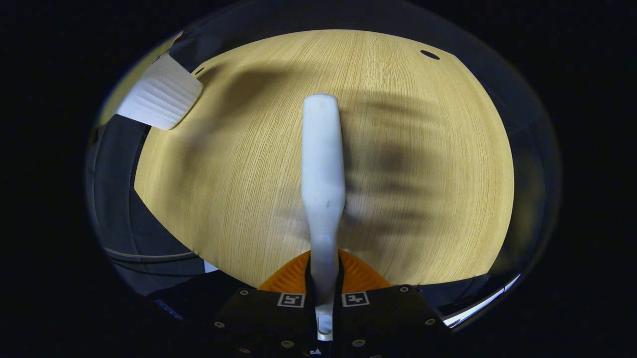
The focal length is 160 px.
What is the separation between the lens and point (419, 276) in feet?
0.43

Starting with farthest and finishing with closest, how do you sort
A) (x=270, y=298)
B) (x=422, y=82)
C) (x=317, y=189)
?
(x=422, y=82) > (x=317, y=189) > (x=270, y=298)

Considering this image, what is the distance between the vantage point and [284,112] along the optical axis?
17.7cm

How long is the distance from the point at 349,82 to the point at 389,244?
0.23m

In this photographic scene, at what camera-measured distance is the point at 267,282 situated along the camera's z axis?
0.274 ft

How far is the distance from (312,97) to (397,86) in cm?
13.4

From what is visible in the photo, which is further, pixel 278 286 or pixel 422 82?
pixel 422 82

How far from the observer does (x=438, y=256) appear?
0.433 feet

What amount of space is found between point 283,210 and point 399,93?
0.728 feet

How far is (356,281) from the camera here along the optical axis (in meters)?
0.08

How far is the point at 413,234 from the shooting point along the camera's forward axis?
0.465 feet

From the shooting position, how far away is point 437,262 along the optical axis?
0.429 ft

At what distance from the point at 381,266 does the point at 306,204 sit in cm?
11.8

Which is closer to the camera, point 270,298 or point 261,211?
point 270,298

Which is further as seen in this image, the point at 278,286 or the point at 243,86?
the point at 243,86

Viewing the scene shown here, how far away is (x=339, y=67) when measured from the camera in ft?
0.57

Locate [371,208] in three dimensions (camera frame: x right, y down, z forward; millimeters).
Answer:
(53, 29, 152)

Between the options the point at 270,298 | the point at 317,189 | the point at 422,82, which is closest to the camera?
the point at 270,298

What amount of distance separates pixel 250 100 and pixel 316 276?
251 mm

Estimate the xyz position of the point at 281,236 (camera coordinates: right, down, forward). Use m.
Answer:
(-0.041, 0.067, 0.163)

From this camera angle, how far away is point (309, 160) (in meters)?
0.12

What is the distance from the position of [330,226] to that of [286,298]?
64mm

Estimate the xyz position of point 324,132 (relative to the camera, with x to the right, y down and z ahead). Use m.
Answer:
(0.004, -0.046, 0.120)
